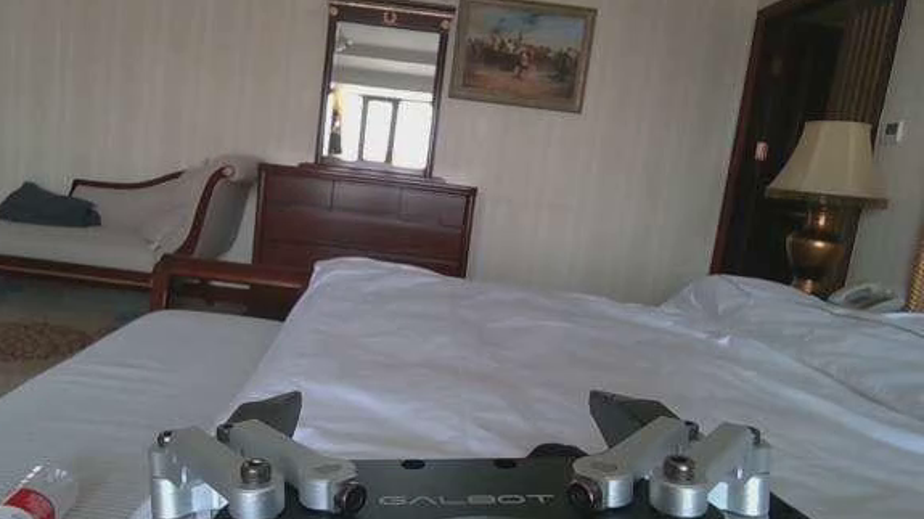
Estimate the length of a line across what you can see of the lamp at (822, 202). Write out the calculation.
Physical size ≈ 58.0 cm
Edges: (789, 258), (869, 126)
Size in the image = √((869 − 789)² + (258 − 126)²) = 154 px
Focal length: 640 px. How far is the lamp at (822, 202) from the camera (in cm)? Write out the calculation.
Distance = focal length × physical size / size in the image = 640 × 58.0 / 154 = 241.0 cm
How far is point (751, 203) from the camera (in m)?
3.635
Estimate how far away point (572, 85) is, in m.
3.703
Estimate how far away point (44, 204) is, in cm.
338.7
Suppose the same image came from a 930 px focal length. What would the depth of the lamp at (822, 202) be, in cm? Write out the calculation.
Distance = focal length × physical size / size in the image = 930 × 58.0 / 154 = 350.3 cm
